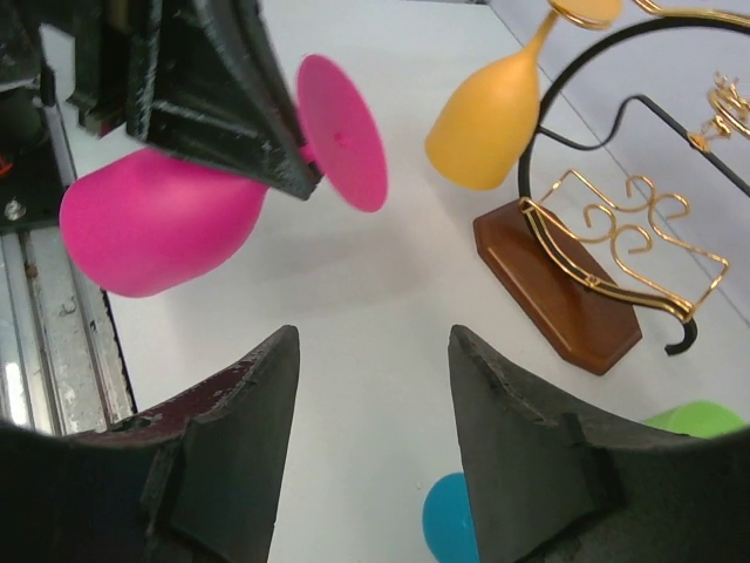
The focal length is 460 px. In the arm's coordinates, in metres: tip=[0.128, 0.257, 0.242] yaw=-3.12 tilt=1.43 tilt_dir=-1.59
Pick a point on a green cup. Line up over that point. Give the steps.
Green cup: at (701, 419)
Going straight down, the gripper lands at: (284, 457)
Gap right in the picture ≈ 0.243 m
Gap up in the picture ≈ 0.010 m
Picture right, in the arm's axes = (cos(yaw), sin(yaw)) = (cos(-3.12), sin(-3.12)) = (-1.000, -0.022)
Picture up, in the arm's axes = (-sin(yaw), cos(yaw)) = (0.022, -1.000)
Move = gap right · picture right + gap up · picture up = 0.243 · (-1.000, -0.022) + 0.010 · (0.022, -1.000) = (-0.243, -0.015) m
New position = tip + move = (0.128, 0.257) + (-0.243, -0.015) = (-0.115, 0.242) m
Length of the move = √((-0.243)² + (-0.015)²) = 0.243 m
Already lined up (within 0.02 m)? 0.243 ≥ 0.02, so no
